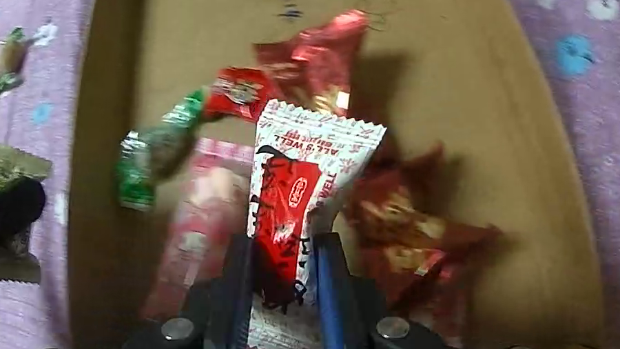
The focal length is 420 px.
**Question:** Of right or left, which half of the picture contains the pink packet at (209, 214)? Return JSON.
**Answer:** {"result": "left"}

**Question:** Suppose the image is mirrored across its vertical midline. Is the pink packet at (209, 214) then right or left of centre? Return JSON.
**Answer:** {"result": "right"}

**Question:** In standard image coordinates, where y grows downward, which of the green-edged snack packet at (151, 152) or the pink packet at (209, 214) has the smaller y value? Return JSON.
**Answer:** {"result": "the green-edged snack packet"}

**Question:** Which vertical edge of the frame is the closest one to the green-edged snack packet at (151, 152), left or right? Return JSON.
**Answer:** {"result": "left"}

